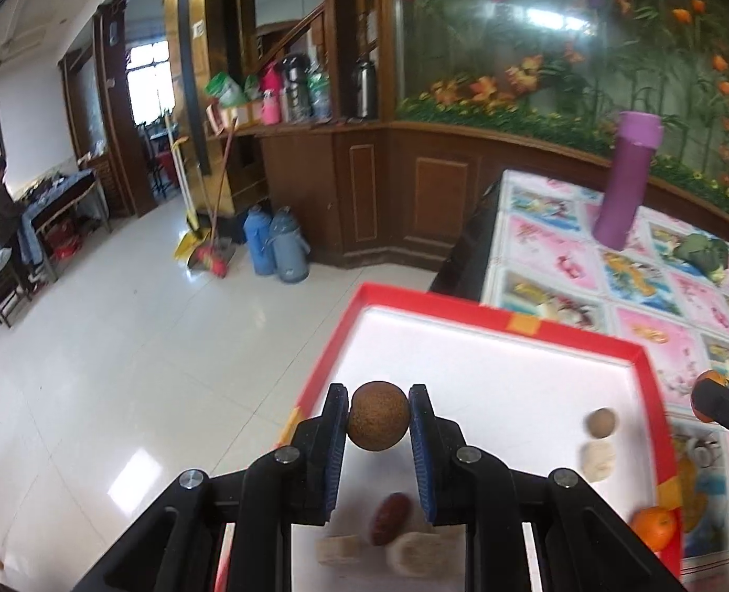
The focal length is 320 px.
Question: Find out if the surface at (234, 173) is farther than 3.3 ft from the camera
Return a boolean.
Answer: true

Question: What distance separates the surface at (296, 74) from the camera? Answer in feet. No need to be exact.
Answer: 4

Question: Is the red-rimmed white tray at (491, 315) more than 0.5 ft from where the picture was taken? Return a boolean.
Answer: true

Question: How big is the depth gap between the surface at (560, 168) and the rough round brown fruit at (379, 422)? Answer in feet. No need to be exact.
Answer: 3

Question: Any idea how far the surface at (234, 173) is from the surface at (235, 347)? Answer in feet. No need to be exact.
Answer: 4

Question: Straight-line distance, the surface at (282, 278) to the red-rimmed white tray at (491, 315)? Answer in feet. No need to be exact.
Answer: 5

Question: The surface at (282, 278) is how far from the camera? Answer in feet. No need to be exact.
Answer: 5

Question: Of the surface at (235, 347) and the surface at (238, 306), which lies nearer to the camera?
Answer: surface at (235, 347)

